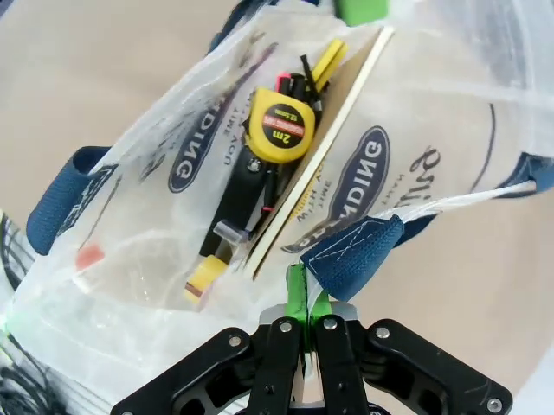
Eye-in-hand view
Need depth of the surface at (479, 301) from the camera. 0.42 m
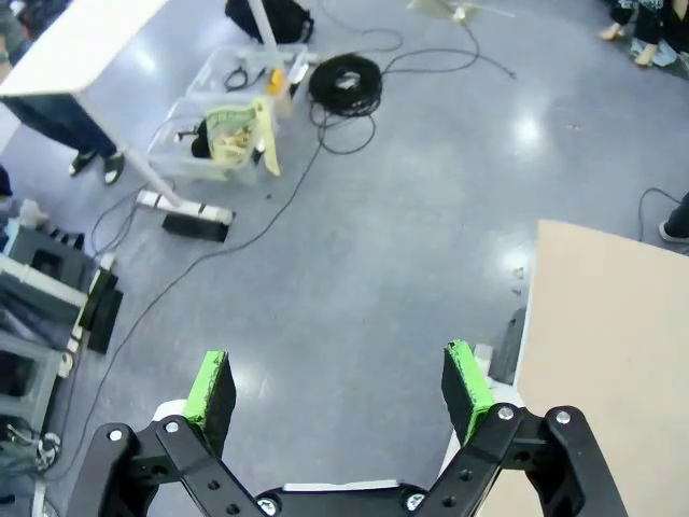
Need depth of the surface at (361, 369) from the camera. 1.26 m
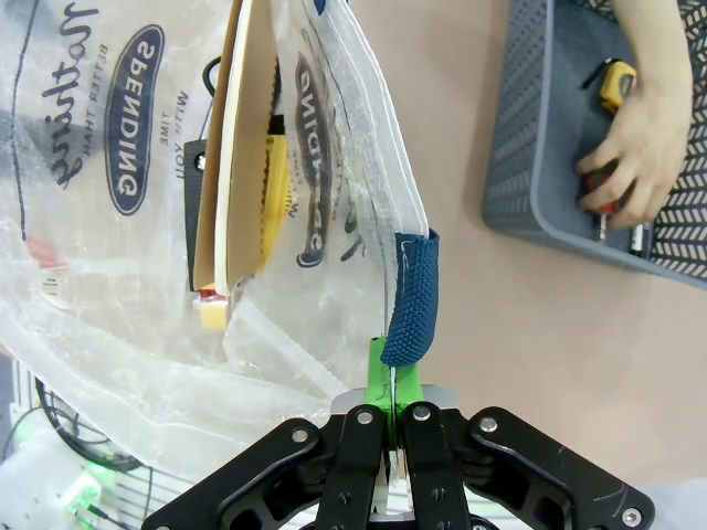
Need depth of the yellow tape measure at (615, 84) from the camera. 0.32 m
